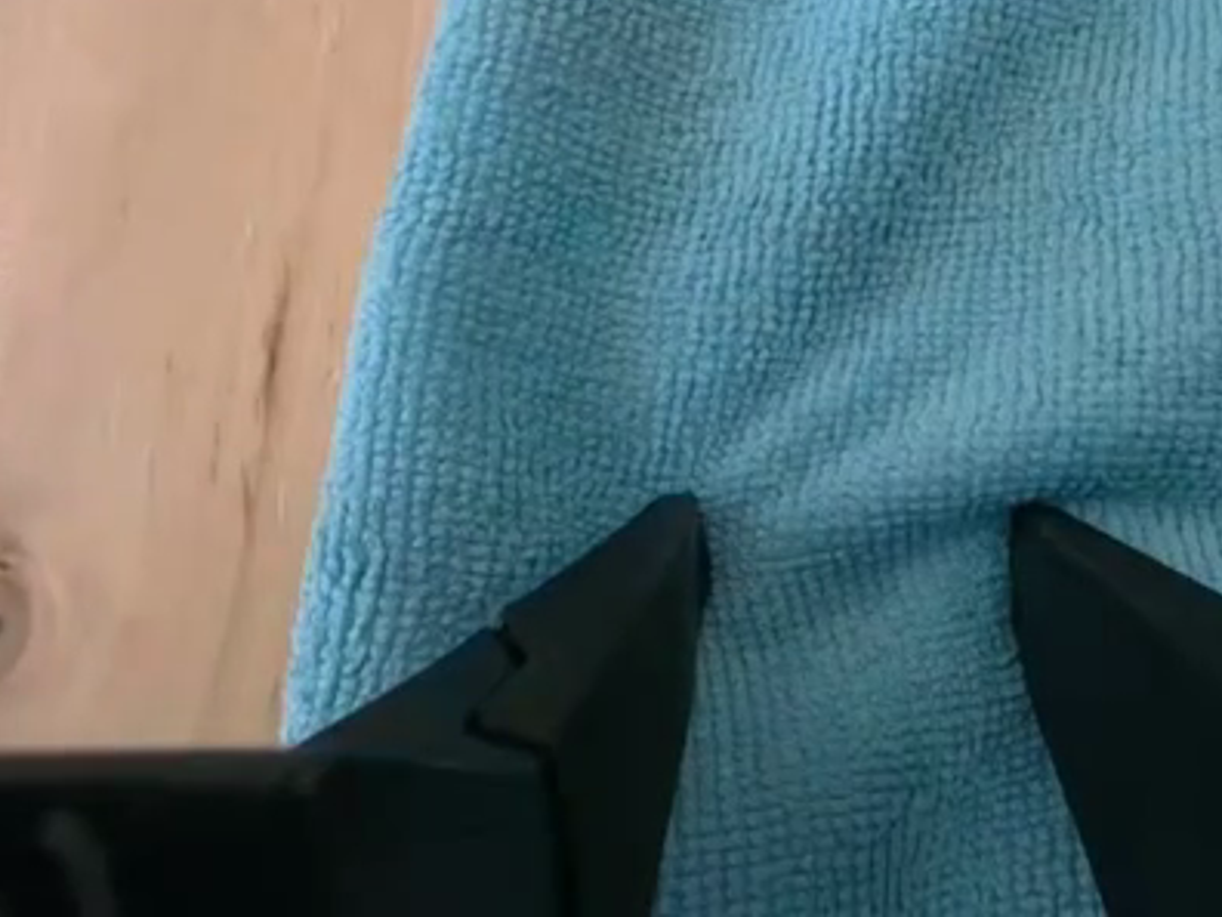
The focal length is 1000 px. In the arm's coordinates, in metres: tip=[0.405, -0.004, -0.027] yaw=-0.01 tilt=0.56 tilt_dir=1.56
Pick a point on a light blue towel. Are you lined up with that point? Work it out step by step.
Light blue towel: at (1026, 149)
Spot straight below the gripper: (857, 544)
Gap right in the picture ≈ 0.020 m
Gap up in the picture ≈ 0.044 m
Picture right, in the arm's axes = (cos(yaw), sin(yaw)) = (cos(-0.01), sin(-0.01)) = (1.000, -0.010)
Picture up, in the arm's axes = (-sin(yaw), cos(yaw)) = (0.010, 1.000)
Move = gap right · picture right + gap up · picture up = 0.020 · (1.000, -0.010) + 0.044 · (0.010, 1.000) = (0.020, 0.044) m
Goal = tip + move = (0.405, -0.004) + (0.020, 0.044) = (0.425, 0.040) m
Distance to move = √(0.020² + 0.044²) = 0.048 m
Lined up (within 0.02 m)? 0.048 ≥ 0.02, so no
